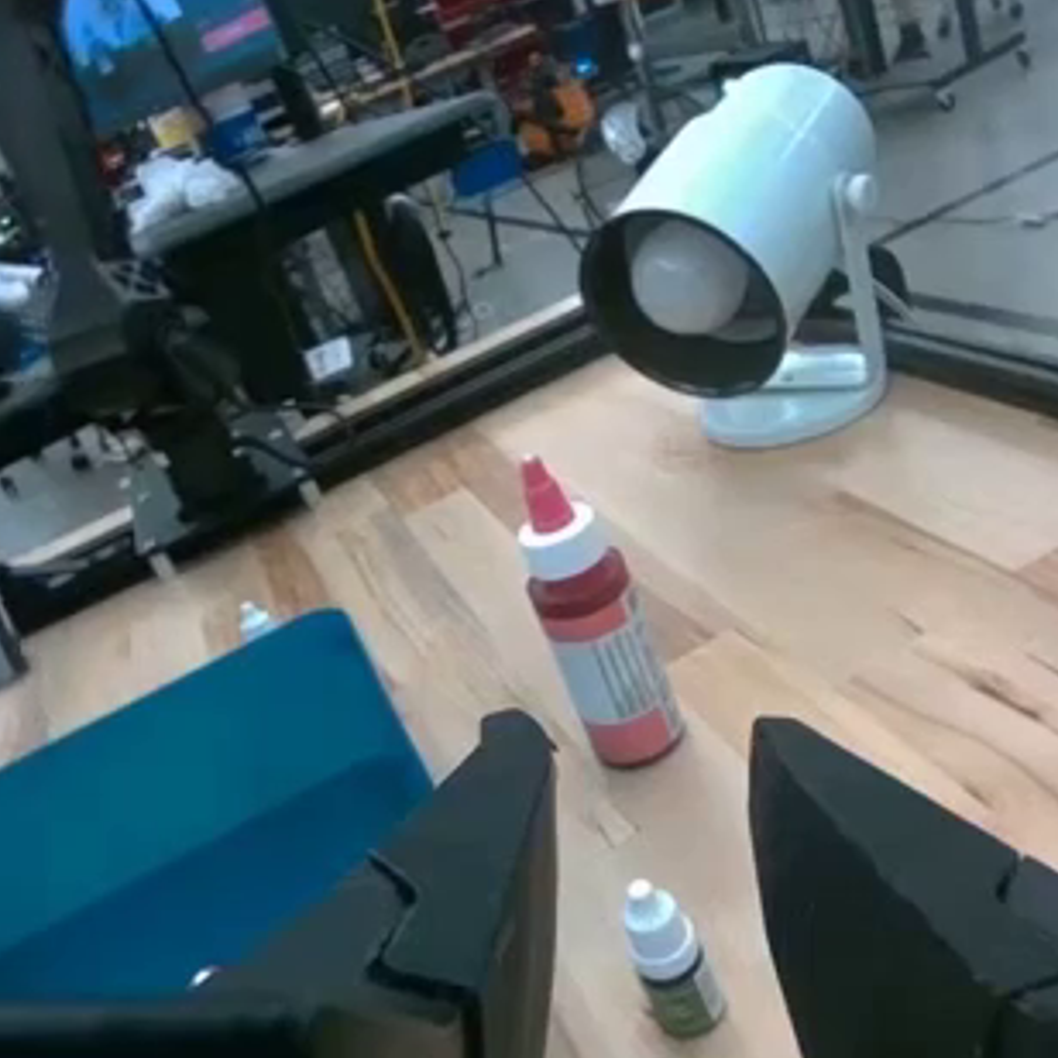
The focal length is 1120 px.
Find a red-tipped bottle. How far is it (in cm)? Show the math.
Location: (585, 595)
Edges: (529, 459), (649, 759)
Apparent span = √((649 − 529)² + (759 − 459)²) = 323 px
Real span ≈ 11.7 cm
Depth = focal length × real span / apparent span = 1120 × 11.7 / 323 = 40.6 cm
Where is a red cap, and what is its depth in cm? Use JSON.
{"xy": [547, 496], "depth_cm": 36.6}
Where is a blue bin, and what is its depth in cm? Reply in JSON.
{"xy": [111, 867], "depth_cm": 44.7}
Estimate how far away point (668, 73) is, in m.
4.130
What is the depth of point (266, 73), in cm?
118.8
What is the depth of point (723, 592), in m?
0.484
